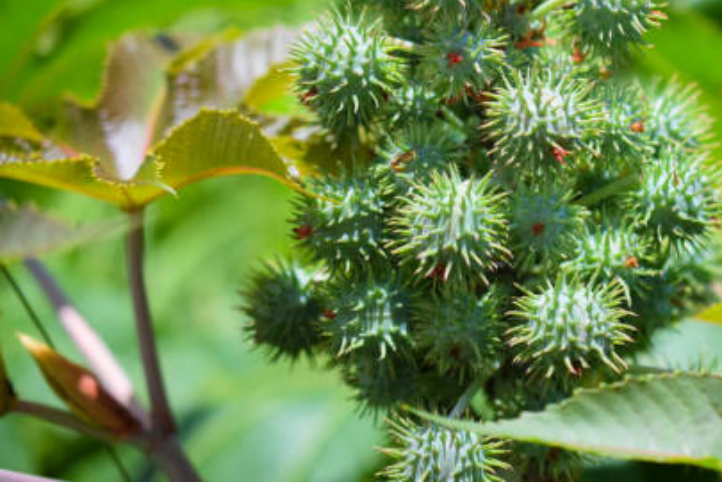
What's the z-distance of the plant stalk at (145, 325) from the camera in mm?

324 mm

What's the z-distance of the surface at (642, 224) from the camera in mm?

279 mm

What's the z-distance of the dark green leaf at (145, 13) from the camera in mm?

381 mm

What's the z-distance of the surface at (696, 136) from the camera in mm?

299 mm

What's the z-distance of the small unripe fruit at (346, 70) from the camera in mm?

270 mm

